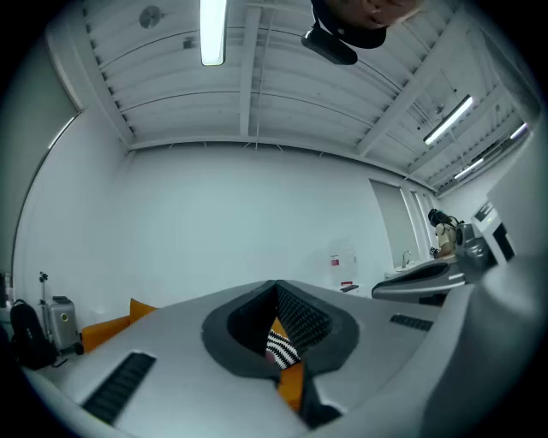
need distance the point at x=245, y=148 to the point at x=199, y=244
Report lengths in m. Number only.
1.36
the depth at the point at x=199, y=244 in m? Number only.
1.11
I'm wondering how far the point at x=222, y=140 is from the point at x=252, y=220. Report lengths in m. Number only.
1.14
Which sits further from the lens, the point at x=296, y=121 or the point at x=324, y=275?
point at x=296, y=121
Can you see whether the point at x=245, y=148 or the point at x=252, y=220 is farther from the camera?
point at x=245, y=148
How far is the point at x=296, y=121 from the point at x=324, y=275 in m? Number only.
1.88
What's the distance from my viewpoint to the point at x=222, y=140 in m? Number only.
1.47
What depth would a depth sensor at the camera report for the point at x=336, y=233 in m? Number only.
1.40
